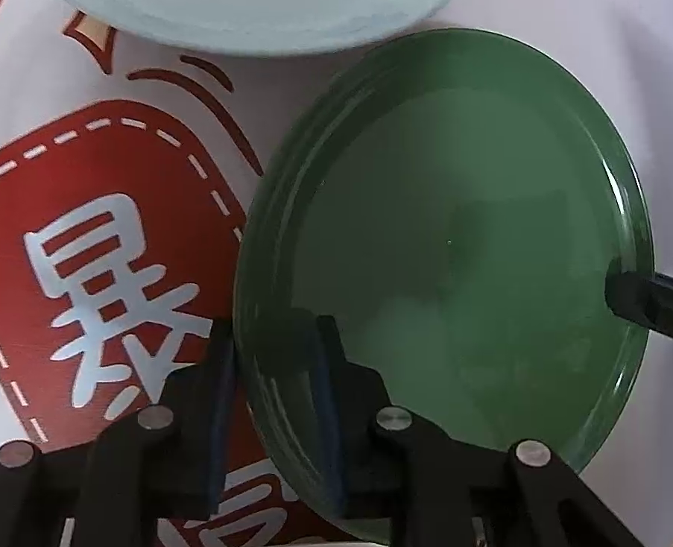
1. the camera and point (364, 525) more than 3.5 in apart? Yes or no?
Yes.
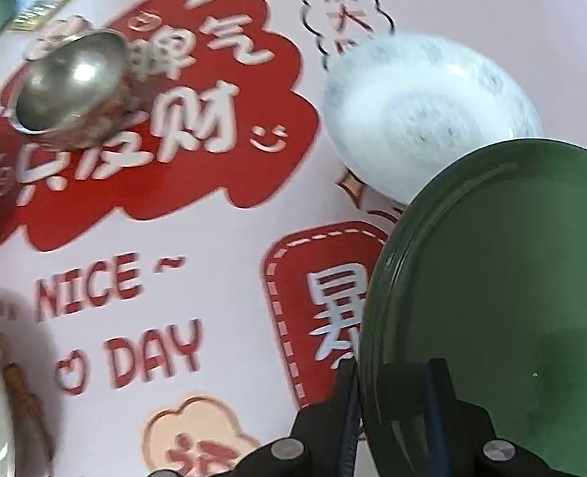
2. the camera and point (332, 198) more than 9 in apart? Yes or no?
Yes.
